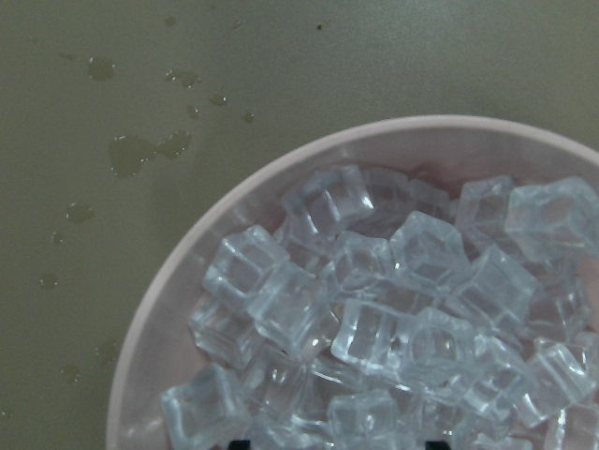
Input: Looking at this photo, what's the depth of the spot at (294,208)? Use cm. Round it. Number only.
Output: 16
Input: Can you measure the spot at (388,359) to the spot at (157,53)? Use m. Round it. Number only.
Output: 0.18
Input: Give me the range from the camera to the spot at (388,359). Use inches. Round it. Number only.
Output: 6
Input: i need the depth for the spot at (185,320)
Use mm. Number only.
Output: 163
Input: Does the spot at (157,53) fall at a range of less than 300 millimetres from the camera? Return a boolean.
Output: True
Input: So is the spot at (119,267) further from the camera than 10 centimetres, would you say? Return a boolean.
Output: True
